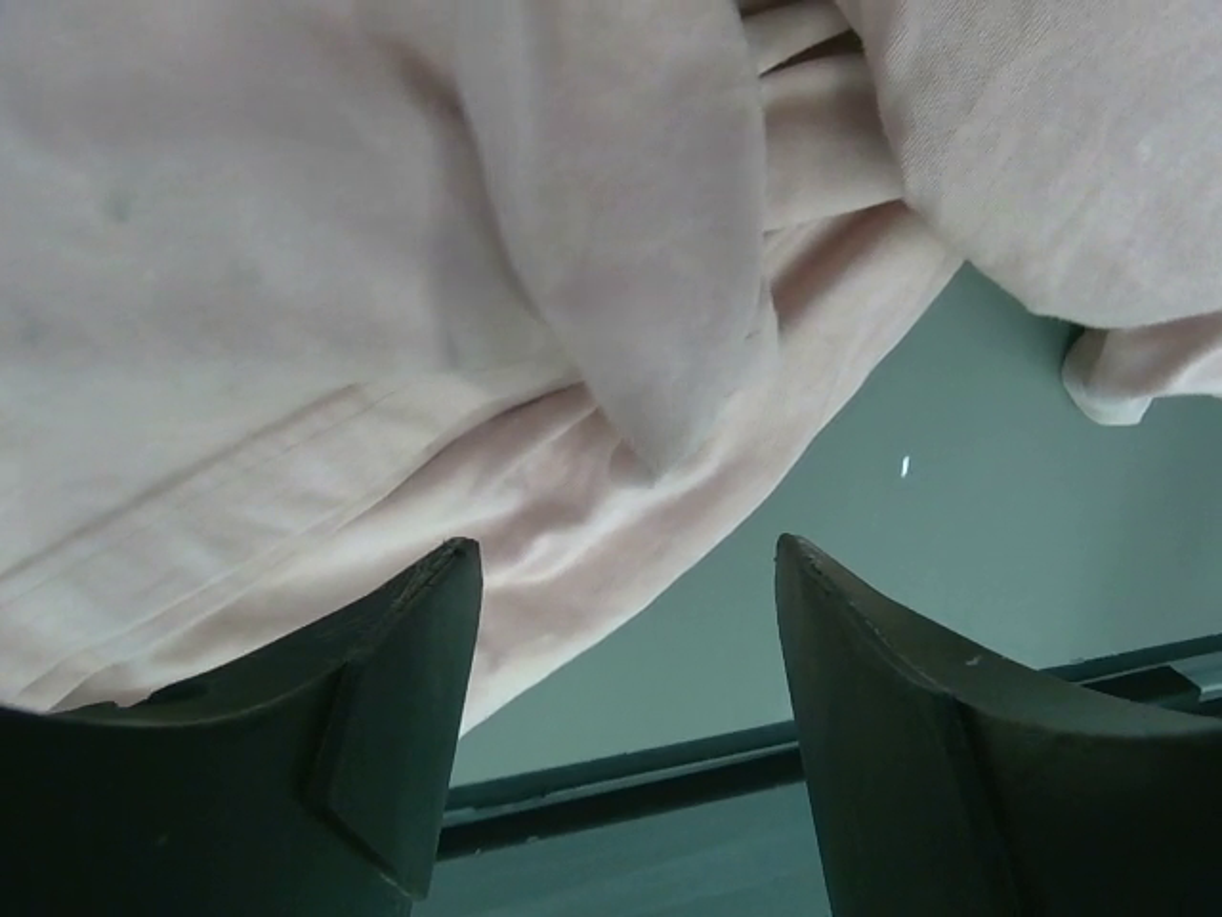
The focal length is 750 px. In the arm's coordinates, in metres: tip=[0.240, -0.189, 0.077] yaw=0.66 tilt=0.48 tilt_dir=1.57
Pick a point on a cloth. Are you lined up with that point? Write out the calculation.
Cloth: at (1054, 128)
Going straight down, the gripper lands at: (558, 428)
Gap right in the picture ≈ 0.090 m
Gap up in the picture ≈ 0.076 m
Picture right, in the arm's axes = (cos(yaw), sin(yaw)) = (cos(0.66), sin(0.66)) = (0.790, 0.613)
Picture up, in the arm's axes = (-sin(yaw), cos(yaw)) = (-0.613, 0.790)
Move = gap right × picture right + gap up × picture up = 0.090 × (0.790, 0.613) + 0.076 × (-0.613, 0.790) = (0.025, 0.115) m
Target = tip + move = (0.240, -0.189) + (0.025, 0.115) = (0.265, -0.074) m
Length of the move = √(0.025² + 0.115²) = 0.118 m
Lined up (within 0.02 m)? 0.118 ≥ 0.02, so no
